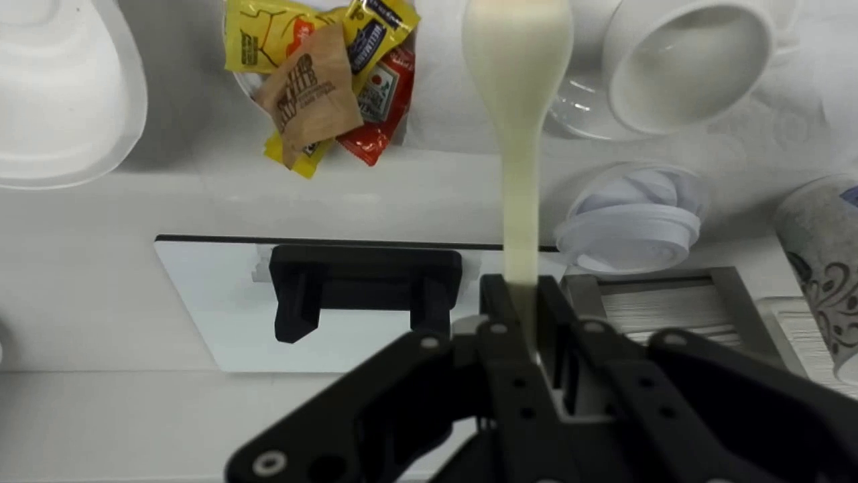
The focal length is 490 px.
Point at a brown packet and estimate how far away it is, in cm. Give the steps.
Position in the image: (305, 94)
Edges: (294, 52), (332, 137)
Size in the image = √((332 - 294)² + (137 - 52)²) = 93 px
Actual size ≈ 4.2 cm
Distance from the camera = focal length · actual size / size in the image = 490 · 4.2 / 93 = 22.1 cm
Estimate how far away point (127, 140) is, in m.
0.208
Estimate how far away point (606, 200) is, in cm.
30.7
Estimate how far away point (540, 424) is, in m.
0.084
